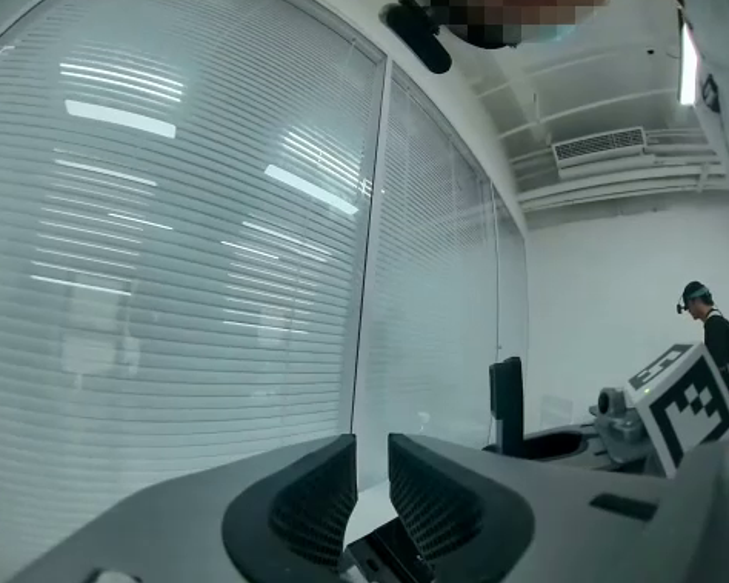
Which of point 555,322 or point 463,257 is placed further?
point 555,322

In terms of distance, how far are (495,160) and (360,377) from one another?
6.806 feet

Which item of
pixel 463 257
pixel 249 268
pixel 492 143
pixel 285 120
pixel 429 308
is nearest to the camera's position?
pixel 249 268

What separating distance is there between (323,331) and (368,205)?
0.363 meters

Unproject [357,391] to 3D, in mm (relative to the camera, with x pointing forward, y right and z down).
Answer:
(489, -16, 224)

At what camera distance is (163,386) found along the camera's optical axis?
272 millimetres

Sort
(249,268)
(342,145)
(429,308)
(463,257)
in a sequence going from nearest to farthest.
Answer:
(249,268)
(342,145)
(429,308)
(463,257)

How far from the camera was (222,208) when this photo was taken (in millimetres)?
374

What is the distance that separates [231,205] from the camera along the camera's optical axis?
387mm

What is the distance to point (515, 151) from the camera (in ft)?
7.155

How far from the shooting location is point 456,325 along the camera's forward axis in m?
0.892

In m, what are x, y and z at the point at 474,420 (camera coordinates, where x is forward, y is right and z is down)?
(0.971, 0.550, 0.628)

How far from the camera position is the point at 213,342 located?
0.340 m

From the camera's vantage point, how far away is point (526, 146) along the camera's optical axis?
2.073 meters

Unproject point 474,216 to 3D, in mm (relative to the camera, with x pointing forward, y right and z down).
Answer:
(1178, 587, -418)

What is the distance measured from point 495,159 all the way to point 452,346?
5.788ft

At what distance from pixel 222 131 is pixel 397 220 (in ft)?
1.670

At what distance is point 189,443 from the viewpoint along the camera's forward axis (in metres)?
0.278

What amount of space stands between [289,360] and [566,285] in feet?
8.493

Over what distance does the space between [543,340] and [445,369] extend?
1.786 meters

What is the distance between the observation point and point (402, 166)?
76.3cm

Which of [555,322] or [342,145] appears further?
[555,322]
